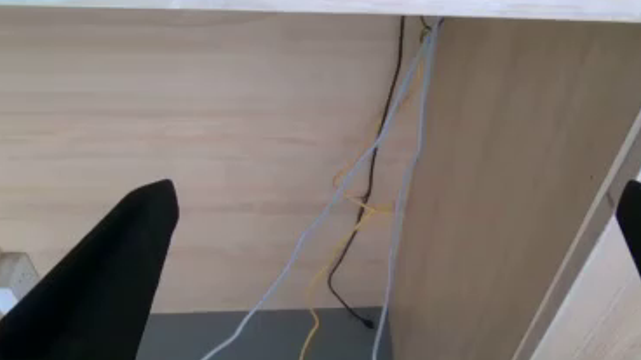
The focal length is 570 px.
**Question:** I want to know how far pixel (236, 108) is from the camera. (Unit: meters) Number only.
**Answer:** 0.863

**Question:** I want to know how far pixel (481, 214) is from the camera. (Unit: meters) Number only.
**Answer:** 0.610

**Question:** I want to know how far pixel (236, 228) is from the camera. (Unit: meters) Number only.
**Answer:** 1.034

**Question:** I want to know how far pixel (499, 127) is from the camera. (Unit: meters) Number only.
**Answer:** 0.563

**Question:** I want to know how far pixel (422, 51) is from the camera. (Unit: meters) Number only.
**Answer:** 0.760

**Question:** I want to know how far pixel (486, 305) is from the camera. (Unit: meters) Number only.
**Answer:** 0.599

